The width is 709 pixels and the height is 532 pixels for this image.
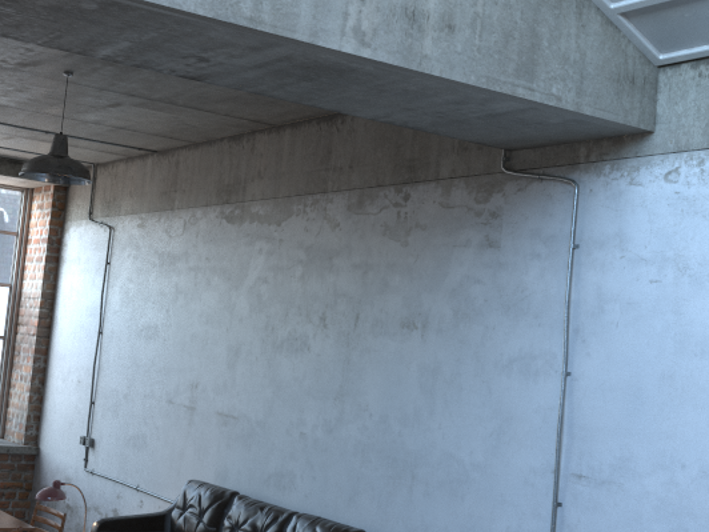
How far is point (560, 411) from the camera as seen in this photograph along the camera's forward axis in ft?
21.3

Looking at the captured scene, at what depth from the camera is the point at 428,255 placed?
25.1 feet

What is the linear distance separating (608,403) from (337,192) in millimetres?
2995

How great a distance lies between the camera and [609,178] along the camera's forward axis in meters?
6.45

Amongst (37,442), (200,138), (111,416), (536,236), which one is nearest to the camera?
(536,236)

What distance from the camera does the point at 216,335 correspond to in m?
9.83

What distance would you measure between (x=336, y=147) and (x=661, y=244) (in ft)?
10.4

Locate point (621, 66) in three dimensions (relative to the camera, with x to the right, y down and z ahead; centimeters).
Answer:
(137, -103, 609)

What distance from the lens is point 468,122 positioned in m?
6.36

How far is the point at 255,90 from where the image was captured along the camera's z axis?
600cm

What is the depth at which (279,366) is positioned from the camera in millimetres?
8973

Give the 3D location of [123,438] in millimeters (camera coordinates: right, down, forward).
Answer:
(-2172, 1612, 11081)

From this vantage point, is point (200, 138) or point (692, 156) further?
point (200, 138)

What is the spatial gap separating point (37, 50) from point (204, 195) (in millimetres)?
2993

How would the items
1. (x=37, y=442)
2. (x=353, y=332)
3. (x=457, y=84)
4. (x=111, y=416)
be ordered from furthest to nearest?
(x=37, y=442) → (x=111, y=416) → (x=353, y=332) → (x=457, y=84)

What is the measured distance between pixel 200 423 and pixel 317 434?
1.77 m

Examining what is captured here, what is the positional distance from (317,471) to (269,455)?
0.66m

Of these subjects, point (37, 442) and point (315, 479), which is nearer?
point (315, 479)

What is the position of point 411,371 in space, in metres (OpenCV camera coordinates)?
(0.36, 0.67, 7.66)

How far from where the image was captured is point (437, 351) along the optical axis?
7.46 meters

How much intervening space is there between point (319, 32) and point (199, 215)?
5494mm

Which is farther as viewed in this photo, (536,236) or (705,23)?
(536,236)

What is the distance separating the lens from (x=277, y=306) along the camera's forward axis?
9093 millimetres
